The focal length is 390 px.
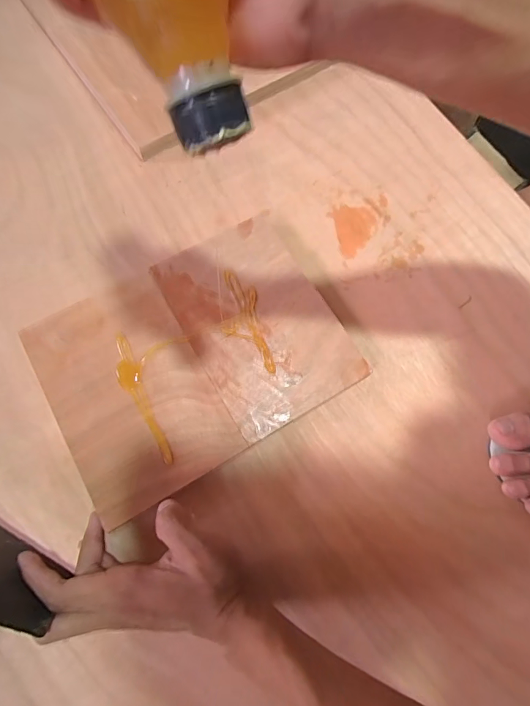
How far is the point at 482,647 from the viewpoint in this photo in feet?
1.104

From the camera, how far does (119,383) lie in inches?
14.83

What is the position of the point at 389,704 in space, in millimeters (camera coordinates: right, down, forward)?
(77, 218, 243)

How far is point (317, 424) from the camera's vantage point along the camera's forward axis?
1.279ft

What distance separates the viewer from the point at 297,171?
485mm

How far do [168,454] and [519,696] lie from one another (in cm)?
36.1

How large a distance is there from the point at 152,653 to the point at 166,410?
0.202 meters

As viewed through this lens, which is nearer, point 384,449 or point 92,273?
point 384,449

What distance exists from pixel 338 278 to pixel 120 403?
0.864ft

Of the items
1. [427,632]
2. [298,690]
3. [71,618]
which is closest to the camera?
[298,690]

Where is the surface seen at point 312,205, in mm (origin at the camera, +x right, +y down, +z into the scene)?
(56, -176, 465)

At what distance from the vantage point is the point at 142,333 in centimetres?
38.8

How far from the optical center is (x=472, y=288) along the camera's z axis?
0.435m

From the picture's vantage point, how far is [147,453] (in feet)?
1.168

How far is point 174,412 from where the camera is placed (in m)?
0.369

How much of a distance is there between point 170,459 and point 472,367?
1.040 feet

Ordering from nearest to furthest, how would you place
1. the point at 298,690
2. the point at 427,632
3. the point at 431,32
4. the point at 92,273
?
the point at 431,32 < the point at 298,690 < the point at 427,632 < the point at 92,273

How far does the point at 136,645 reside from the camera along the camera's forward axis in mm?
333

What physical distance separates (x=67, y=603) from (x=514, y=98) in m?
0.389

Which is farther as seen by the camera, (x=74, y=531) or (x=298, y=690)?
(x=74, y=531)

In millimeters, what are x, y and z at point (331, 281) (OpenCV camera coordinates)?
(74, -79, 434)

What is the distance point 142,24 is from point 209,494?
338 mm
